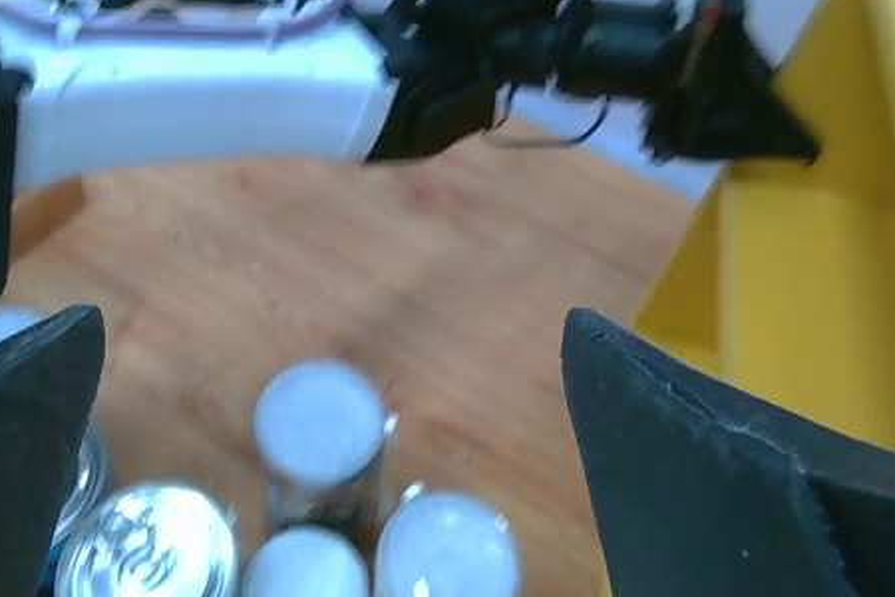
Input: Should the gripper head right in the camera's view if it wants to get sideways closer to the can located at <150, 568>?
Output: no
Input: Because of the can located at <150, 568>, which side of the frame is the safe lane, left or right?
Output: right
